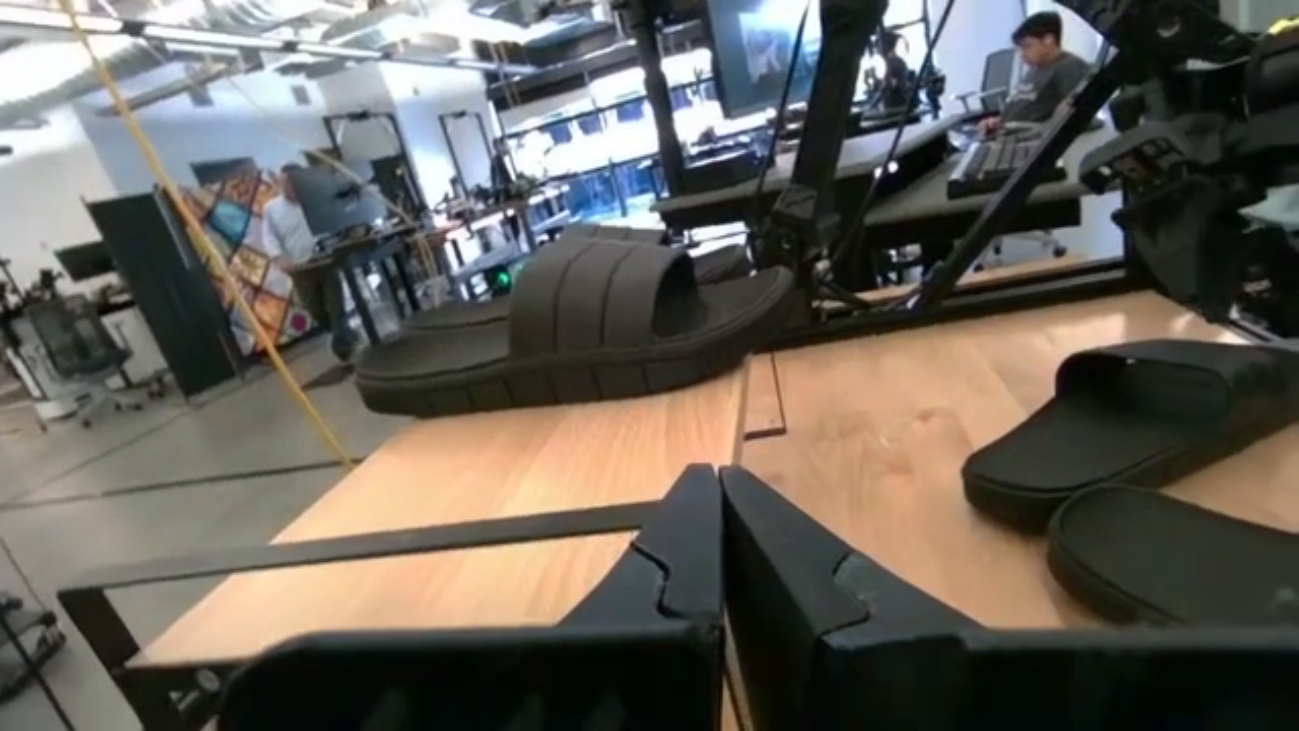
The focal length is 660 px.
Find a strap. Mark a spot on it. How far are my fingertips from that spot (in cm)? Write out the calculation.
Where the fingertips would meet: at (716, 487), depth ≈ 11.0 cm
Strap: at (593, 285), depth ≈ 33.7 cm
Ahead = object depth - fingertip depth = 33.7 - 11.0 = 22.7 cm
Right of the fingertips ≈ -4.2 cm
Down from the fingertips ≈ -6.4 cm
Distance = √(ahead² + right² + down²) = √(22.7² + (-4.2)² + (-6.4)²) = 24.0 cm
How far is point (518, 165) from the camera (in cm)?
487.2
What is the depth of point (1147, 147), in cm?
44.9
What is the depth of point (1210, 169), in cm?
46.4
